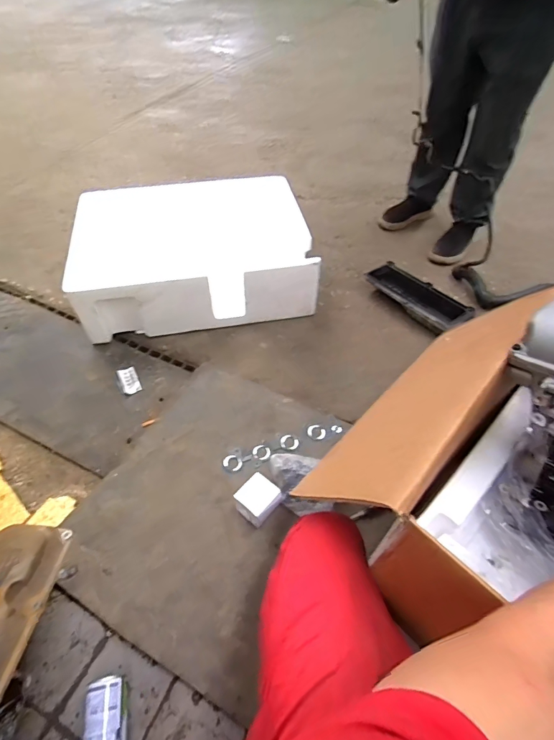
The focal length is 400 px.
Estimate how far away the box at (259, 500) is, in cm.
88.9
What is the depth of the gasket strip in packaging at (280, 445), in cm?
101.1
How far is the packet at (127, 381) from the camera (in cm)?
116.1
